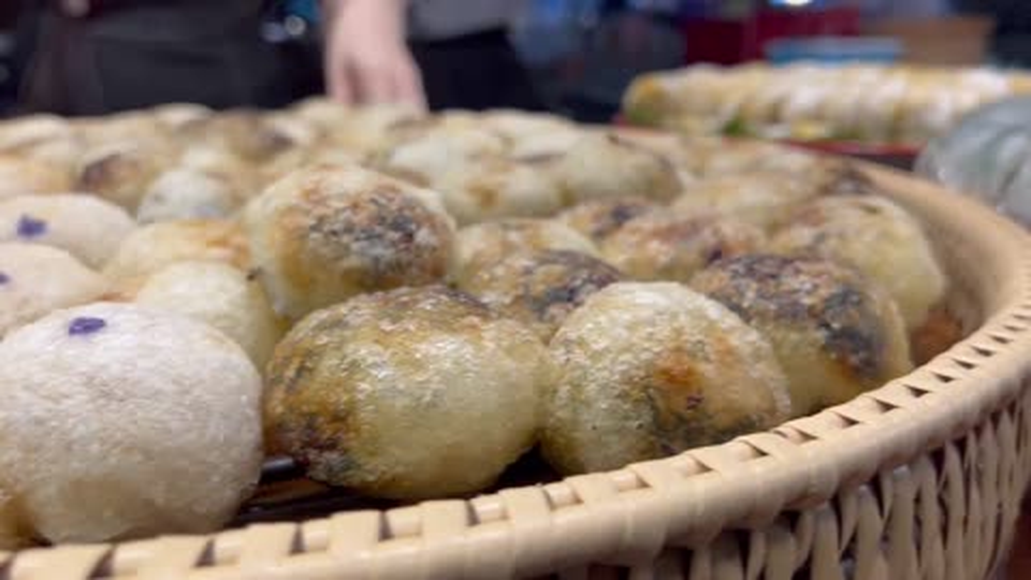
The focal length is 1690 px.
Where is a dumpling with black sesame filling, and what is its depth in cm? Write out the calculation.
Position in the image: (407, 394)
Endpoints: (265, 400), (546, 387)
Span in pixels = sqrt((546 - 265)^2 + (400 - 387)^2) = 281 px
Actual span ≈ 5.3 cm
Depth = focal length * actual span / span in pixels = 1690 * 5.3 / 281 = 31.9 cm
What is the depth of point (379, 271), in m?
0.345
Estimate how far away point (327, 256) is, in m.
0.344
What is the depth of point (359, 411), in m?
0.315
